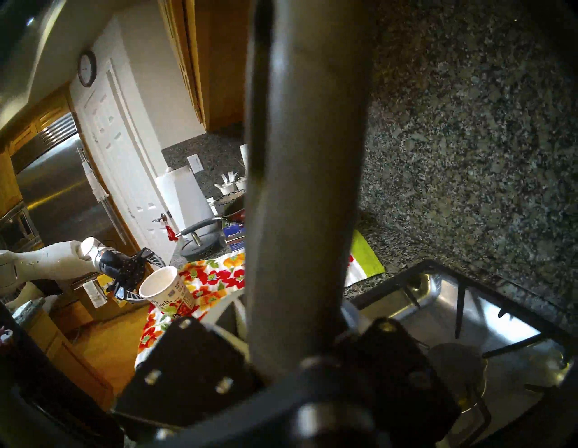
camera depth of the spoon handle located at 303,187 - 5.8 cm
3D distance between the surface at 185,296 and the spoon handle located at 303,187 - 48.6 cm
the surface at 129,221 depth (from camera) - 192.8 cm
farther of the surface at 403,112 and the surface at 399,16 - the surface at 403,112
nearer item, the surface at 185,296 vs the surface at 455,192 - the surface at 455,192
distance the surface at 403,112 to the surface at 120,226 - 243.1 cm
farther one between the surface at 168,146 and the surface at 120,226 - the surface at 120,226
